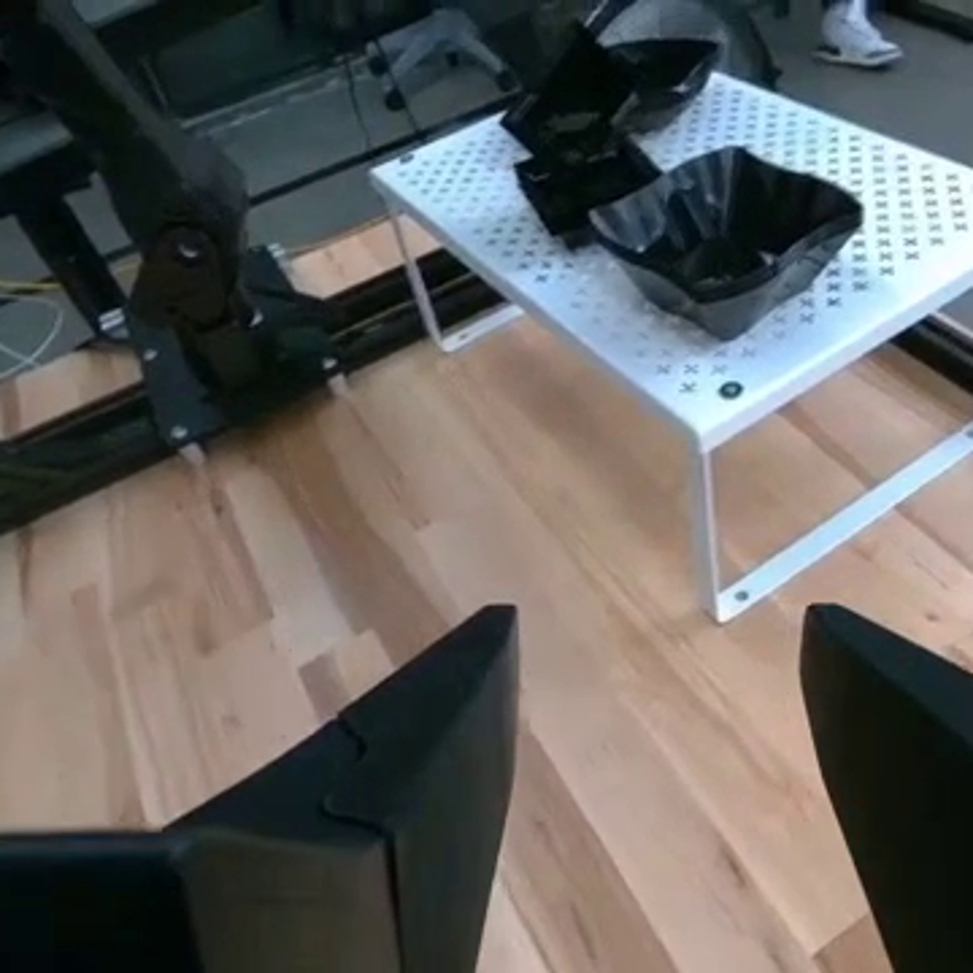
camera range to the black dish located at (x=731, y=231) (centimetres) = 40.4
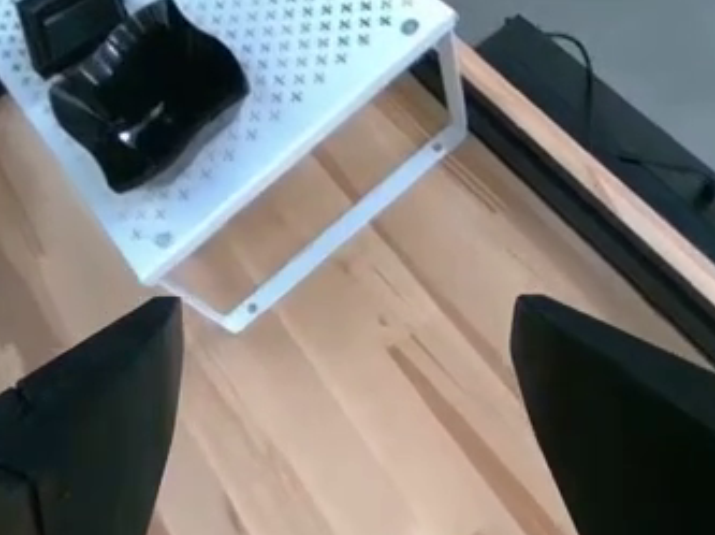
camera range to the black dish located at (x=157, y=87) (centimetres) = 39.1
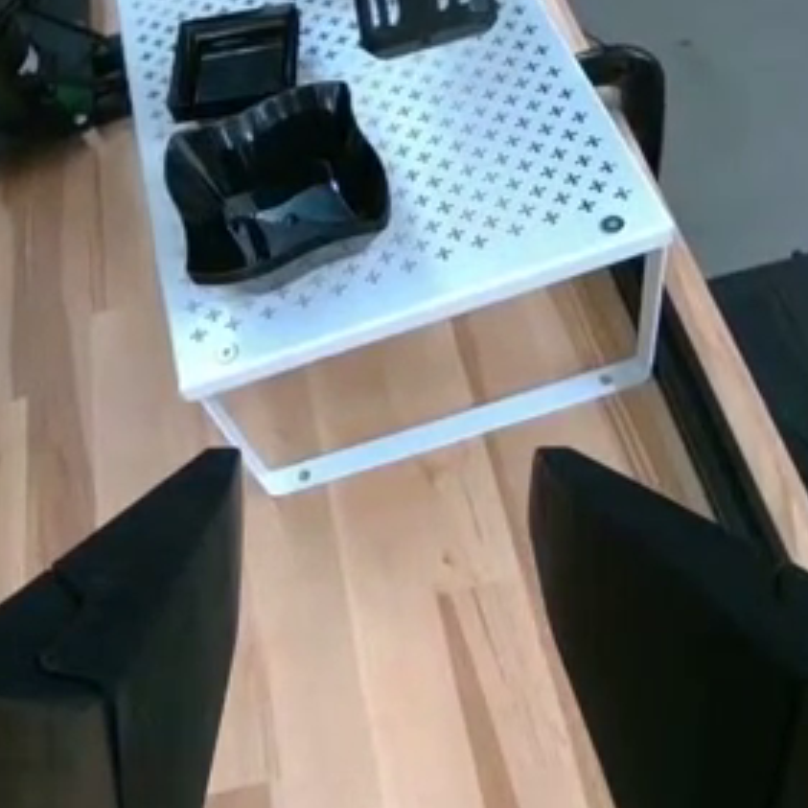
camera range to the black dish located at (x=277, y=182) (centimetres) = 43.1
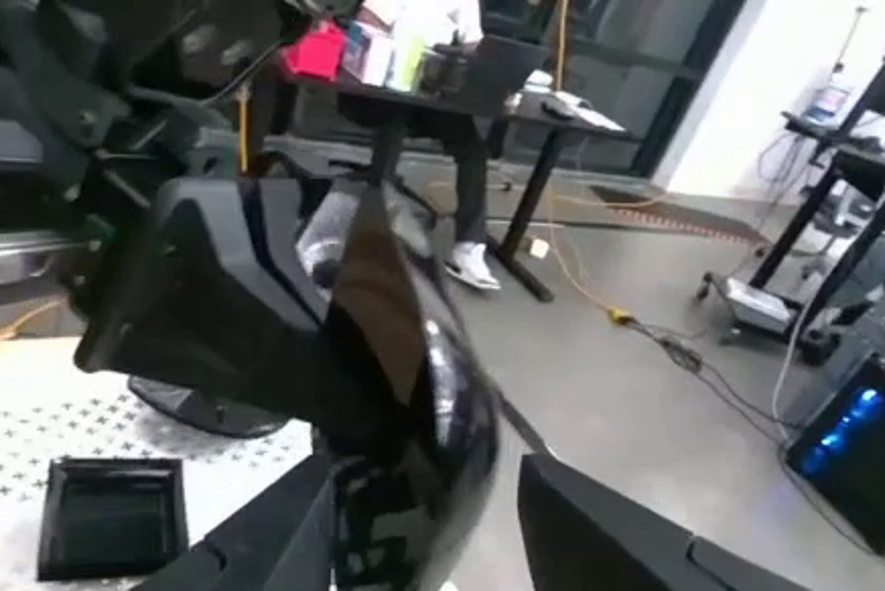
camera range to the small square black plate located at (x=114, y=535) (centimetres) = 29.5
